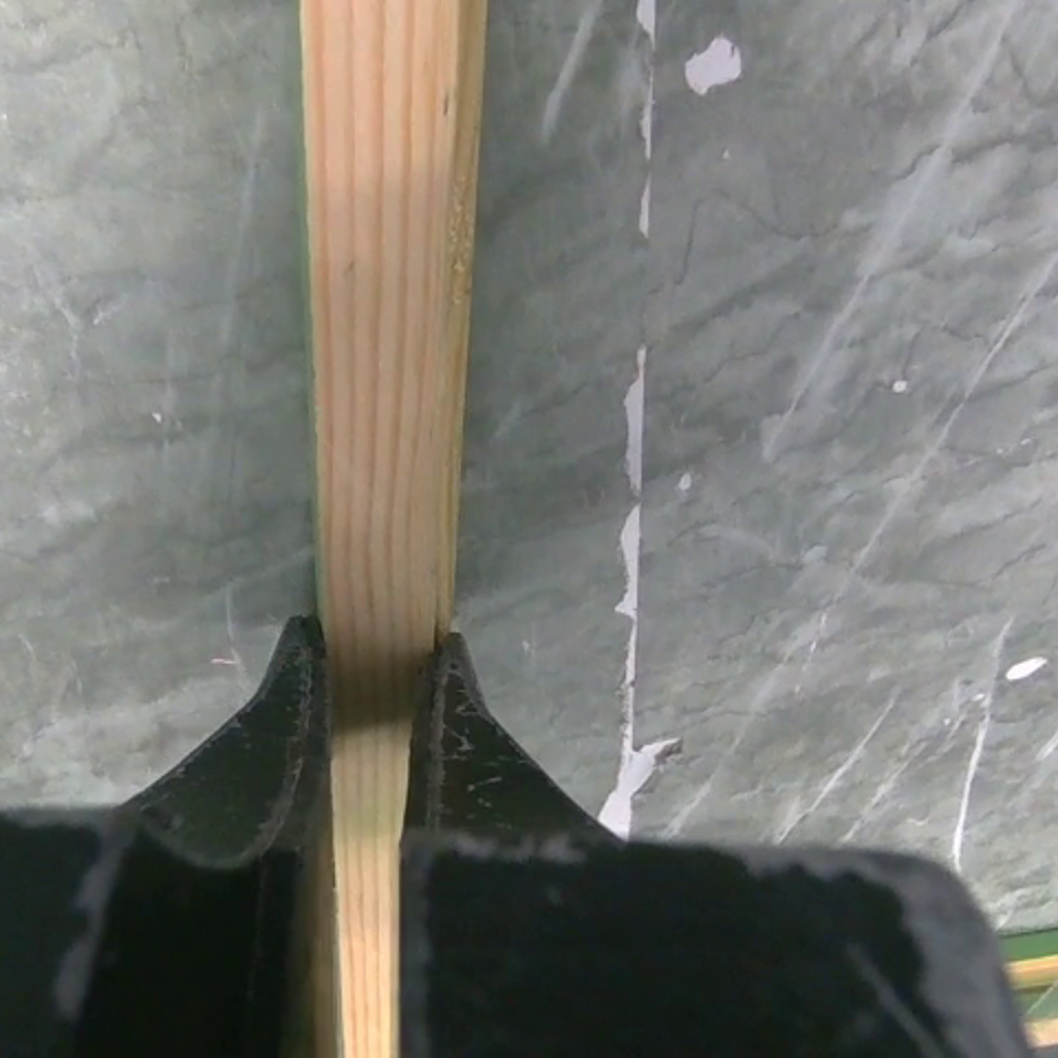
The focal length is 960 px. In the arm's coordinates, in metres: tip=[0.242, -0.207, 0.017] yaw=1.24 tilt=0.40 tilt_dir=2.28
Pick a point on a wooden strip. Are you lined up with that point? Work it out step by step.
Wooden strip: at (386, 54)
Going straight down, the gripper lands at: (385, 612)
Offset right in the picture: about 0.001 m
Offset up in the picture: about 0.084 m
Picture right, in the arm's axes = (cos(yaw), sin(yaw)) = (cos(1.24), sin(1.24)) = (0.325, 0.946)
Picture up, in the arm's axes = (-sin(yaw), cos(yaw)) = (-0.946, 0.325)
Move = offset right * picture right + offset up * picture up = 0.001 * (0.325, 0.946) + 0.084 * (-0.946, 0.325) = (-0.079, 0.028) m
New position = tip + move = (0.242, -0.207) + (-0.079, 0.028) = (0.163, -0.179) m
Length of the move = sqrt((-0.079)^2 + 0.028^2) = 0.084 m
Lined up (within 0.02 m)? 0.084 >= 0.02, so no
